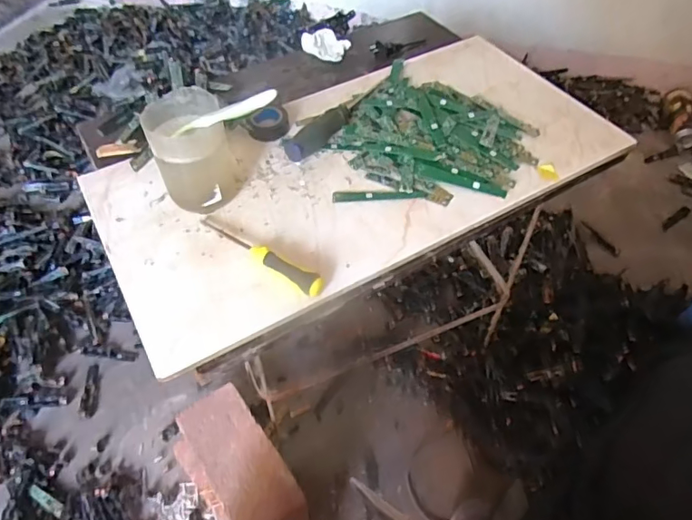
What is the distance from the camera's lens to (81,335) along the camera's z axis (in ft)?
3.068

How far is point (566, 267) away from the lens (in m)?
1.009

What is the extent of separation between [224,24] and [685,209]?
124.1 cm

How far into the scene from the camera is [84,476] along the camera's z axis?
2.584 feet

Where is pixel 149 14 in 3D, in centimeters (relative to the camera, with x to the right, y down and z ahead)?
(-56.8, -70.9, 150.3)

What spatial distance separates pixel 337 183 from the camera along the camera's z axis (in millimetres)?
574

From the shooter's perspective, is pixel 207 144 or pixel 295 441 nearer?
pixel 207 144

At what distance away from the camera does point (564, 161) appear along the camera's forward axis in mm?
594

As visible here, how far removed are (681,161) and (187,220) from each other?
3.626 ft

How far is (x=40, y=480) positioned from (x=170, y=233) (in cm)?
52.0

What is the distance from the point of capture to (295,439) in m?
0.838

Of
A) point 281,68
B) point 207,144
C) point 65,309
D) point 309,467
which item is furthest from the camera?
point 65,309

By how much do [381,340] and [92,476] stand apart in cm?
50.2

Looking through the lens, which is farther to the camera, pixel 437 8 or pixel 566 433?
pixel 437 8

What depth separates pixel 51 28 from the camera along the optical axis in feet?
4.988

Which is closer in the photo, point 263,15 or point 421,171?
point 421,171

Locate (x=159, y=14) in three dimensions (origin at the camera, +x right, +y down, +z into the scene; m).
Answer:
(-0.534, -0.703, 1.489)

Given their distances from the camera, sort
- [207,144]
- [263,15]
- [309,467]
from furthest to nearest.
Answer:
1. [263,15]
2. [309,467]
3. [207,144]

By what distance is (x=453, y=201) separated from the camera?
556mm

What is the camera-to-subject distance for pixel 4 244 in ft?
3.373

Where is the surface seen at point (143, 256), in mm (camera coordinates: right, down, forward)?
(-197, -4, 508)

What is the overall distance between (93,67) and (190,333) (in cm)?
123.5

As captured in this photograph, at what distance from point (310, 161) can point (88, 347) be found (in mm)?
595
